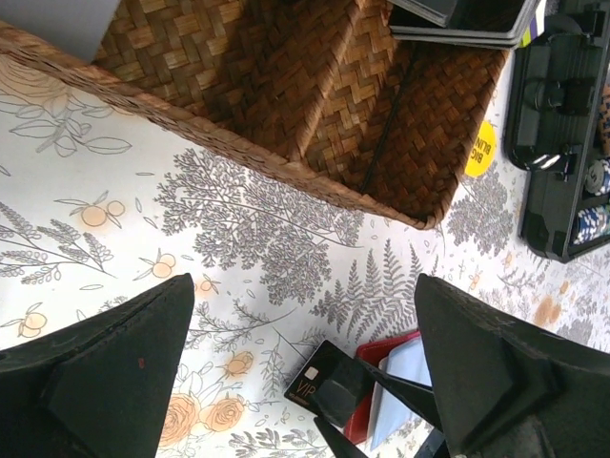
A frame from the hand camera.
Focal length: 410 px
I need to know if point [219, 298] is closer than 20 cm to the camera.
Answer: Nope.
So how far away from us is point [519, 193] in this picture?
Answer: 43.6 cm.
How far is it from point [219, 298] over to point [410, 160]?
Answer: 15.4 cm.
